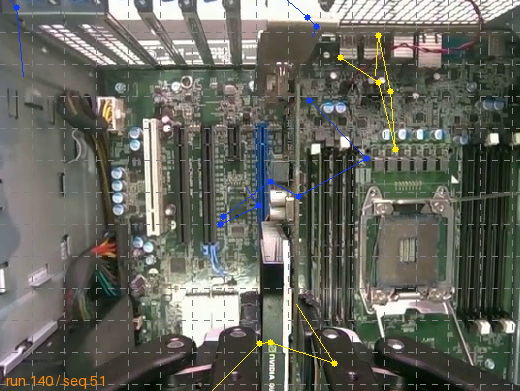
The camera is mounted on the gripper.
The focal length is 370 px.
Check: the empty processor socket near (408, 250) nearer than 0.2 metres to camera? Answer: no
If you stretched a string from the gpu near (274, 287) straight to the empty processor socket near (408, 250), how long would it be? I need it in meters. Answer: 0.202
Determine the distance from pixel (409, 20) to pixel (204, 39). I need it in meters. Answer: 0.132
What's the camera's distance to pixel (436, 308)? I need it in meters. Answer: 0.292
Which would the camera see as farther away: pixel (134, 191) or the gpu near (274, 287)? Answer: pixel (134, 191)
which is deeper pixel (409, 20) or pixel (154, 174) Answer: pixel (154, 174)
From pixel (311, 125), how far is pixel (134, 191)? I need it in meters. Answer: 0.145
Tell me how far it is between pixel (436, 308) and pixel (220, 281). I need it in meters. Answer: 0.172
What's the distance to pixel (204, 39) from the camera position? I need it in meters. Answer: 0.215
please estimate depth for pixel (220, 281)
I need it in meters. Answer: 0.292
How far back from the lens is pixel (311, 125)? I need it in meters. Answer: 0.284
